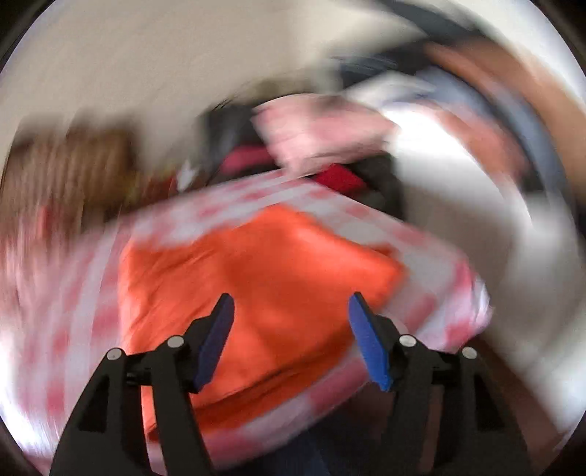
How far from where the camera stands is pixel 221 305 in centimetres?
10.3

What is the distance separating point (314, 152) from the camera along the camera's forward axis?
813mm

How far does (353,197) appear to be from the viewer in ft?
2.876

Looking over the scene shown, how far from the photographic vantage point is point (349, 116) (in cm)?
83.9

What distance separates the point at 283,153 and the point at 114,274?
856 millimetres

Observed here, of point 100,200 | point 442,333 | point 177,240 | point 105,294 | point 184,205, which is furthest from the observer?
point 100,200

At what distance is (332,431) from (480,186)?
915 millimetres

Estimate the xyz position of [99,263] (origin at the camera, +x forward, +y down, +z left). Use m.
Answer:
(0.361, 0.053, 0.425)

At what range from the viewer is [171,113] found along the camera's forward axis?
3.811 ft

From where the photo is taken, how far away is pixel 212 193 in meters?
0.611

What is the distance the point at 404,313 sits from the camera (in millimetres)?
186

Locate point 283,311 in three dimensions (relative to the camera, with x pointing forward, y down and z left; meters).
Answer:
(0.195, 0.064, 0.008)

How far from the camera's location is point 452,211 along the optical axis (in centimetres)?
78.6

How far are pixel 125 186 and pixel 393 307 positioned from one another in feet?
5.145

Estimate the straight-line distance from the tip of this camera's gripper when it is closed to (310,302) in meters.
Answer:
0.075

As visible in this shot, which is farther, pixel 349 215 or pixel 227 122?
pixel 227 122

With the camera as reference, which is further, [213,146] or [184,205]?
[213,146]

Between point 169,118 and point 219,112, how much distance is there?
39.4 cm

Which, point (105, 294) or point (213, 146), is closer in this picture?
point (105, 294)

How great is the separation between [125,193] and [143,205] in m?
0.240

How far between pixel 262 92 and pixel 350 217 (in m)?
1.194

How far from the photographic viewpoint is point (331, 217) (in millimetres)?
369

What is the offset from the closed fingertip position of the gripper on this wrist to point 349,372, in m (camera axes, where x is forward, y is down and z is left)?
(0.013, 0.064, -0.043)

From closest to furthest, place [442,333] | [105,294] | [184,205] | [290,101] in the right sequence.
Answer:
[442,333], [105,294], [184,205], [290,101]

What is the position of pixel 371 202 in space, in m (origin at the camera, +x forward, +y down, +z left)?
(0.905, -0.159, -0.338)

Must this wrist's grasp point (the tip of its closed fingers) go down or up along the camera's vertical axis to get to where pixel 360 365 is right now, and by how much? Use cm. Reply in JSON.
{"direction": "down", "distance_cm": 6.1}

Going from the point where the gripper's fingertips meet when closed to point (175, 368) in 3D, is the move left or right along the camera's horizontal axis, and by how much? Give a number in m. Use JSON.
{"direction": "left", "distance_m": 0.037}
